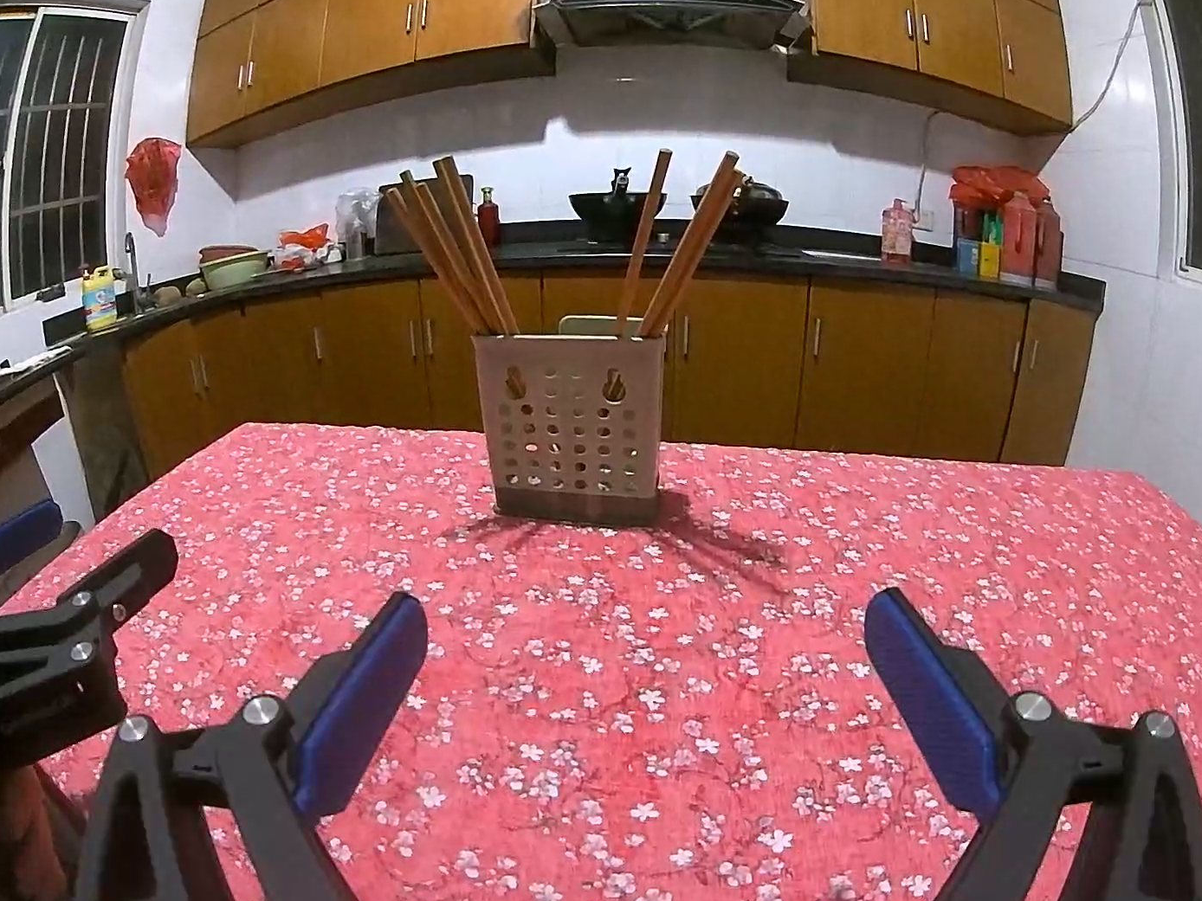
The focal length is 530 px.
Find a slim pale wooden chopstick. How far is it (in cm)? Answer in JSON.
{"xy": [468, 234], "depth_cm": 31.4}
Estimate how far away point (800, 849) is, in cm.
16.8
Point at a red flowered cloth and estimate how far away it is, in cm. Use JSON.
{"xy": [651, 735], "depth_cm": 22.9}
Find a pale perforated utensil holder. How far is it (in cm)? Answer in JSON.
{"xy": [570, 407], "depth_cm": 37.0}
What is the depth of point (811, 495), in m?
0.453
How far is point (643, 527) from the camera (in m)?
0.402
